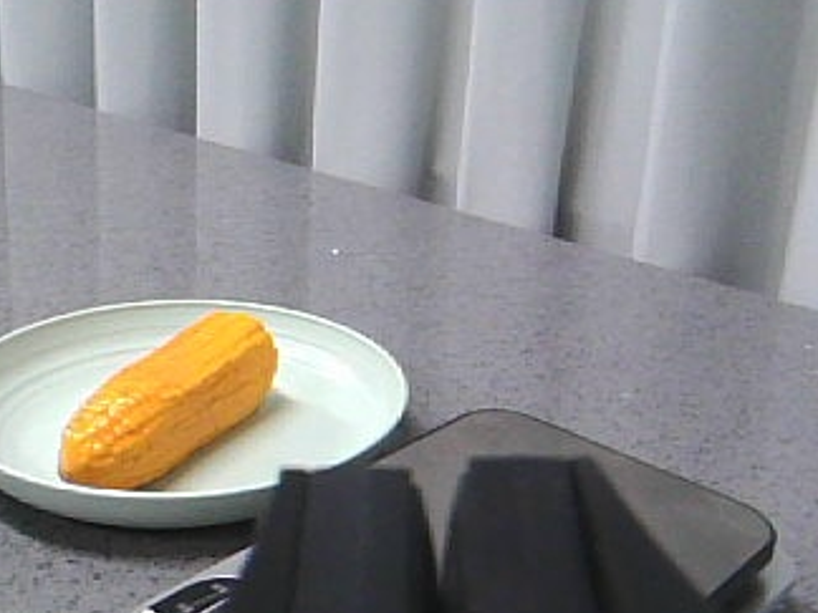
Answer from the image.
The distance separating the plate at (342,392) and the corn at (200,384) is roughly 84 mm.
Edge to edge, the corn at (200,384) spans 46 mm.
